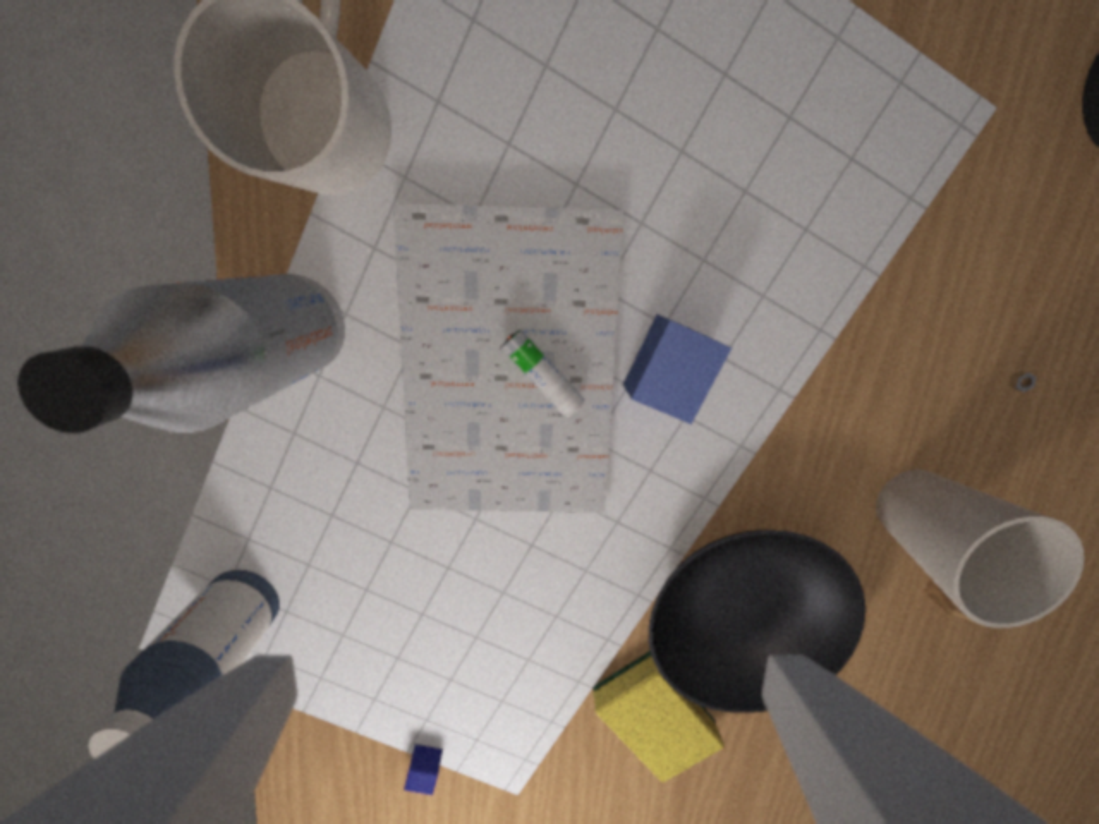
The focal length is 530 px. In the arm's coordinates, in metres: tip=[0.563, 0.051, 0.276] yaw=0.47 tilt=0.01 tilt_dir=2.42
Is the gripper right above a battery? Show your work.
Battery: at (543, 373)
Spot straight below the gripper: (537, 367)
Offset right in the picture ~ 0.004 m
Offset up in the picture ~ -0.005 m
Picture right, in the arm's axes = (cos(yaw), sin(yaw)) = (cos(0.47), sin(0.47)) = (0.892, 0.453)
Picture up, in the arm's axes = (-sin(yaw), cos(yaw)) = (-0.453, 0.892)
Move = offset right * picture right + offset up * picture up = 0.004 * (0.892, 0.453) + (-0.005) * (-0.453, 0.892) = (0.006, -0.003) m
Target = tip + move = (0.563, 0.051) + (0.006, -0.003) = (0.569, 0.048) m
Length of the move = sqrt(0.006**2 + (-0.003)**2) = 0.007 m
Lined up (within 0.02 m)? 0.007 < 0.02, so yes
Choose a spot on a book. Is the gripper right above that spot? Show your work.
Book: at (467, 375)
Spot straight below the gripper: (537, 367)
Offset right in the picture ~ -0.048 m
Offset up in the picture ~ -0.010 m
Picture right, in the arm's axes = (cos(yaw), sin(yaw)) = (cos(0.47), sin(0.47)) = (0.892, 0.453)
Picture up, in the arm's axes = (-sin(yaw), cos(yaw)) = (-0.453, 0.892)
Move = offset right * picture right + offset up * picture up = -0.048 * (0.892, 0.453) + (-0.010) * (-0.453, 0.892) = (-0.038, -0.031) m
Target = tip + move = (0.563, 0.051) + (-0.038, -0.031) = (0.525, 0.020) m
Length of the move = sqrt((-0.038)**2 + (-0.031)**2) = 0.049 m
Lined up (within 0.02 m)? 0.049 >= 0.02, so no
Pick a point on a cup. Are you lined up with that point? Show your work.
Cup: at (1000, 567)
Spot straight below the gripper: (537, 367)
Offset right in the picture ~ 0.318 m
Offset up in the picture ~ -0.129 m
Picture right, in the arm's axes = (cos(yaw), sin(yaw)) = (cos(0.47), sin(0.47)) = (0.892, 0.453)
Picture up, in the arm's axes = (-sin(yaw), cos(yaw)) = (-0.453, 0.892)
Move = offset right * picture right + offset up * picture up = 0.318 * (0.892, 0.453) + (-0.129) * (-0.453, 0.892) = (0.342, 0.029) m
Target = tip + move = (0.563, 0.051) + (0.342, 0.029) = (0.905, 0.080) m
Length of the move = sqrt(0.342**2 + 0.029**2) = 0.343 m
Lined up (within 0.02 m)? 0.343 >= 0.02, so no
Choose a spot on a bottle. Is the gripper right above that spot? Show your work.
Bottle: at (186, 354)
Spot straight below the gripper: (537, 367)
Offset right in the picture ~ -0.146 m
Offset up in the picture ~ 0.028 m
Picture right, in the arm's axes = (cos(yaw), sin(yaw)) = (cos(0.47), sin(0.47)) = (0.892, 0.453)
Picture up, in the arm's axes = (-sin(yaw), cos(yaw)) = (-0.453, 0.892)
Move = offset right * picture right + offset up * picture up = -0.146 * (0.892, 0.453) + 0.028 * (-0.453, 0.892) = (-0.143, -0.041) m
Target = tip + move = (0.563, 0.051) + (-0.143, -0.041) = (0.420, 0.010) m
Length of the move = sqrt((-0.143)**2 + (-0.041)**2) = 0.149 m
Lined up (within 0.02 m)? 0.149 >= 0.02, so no
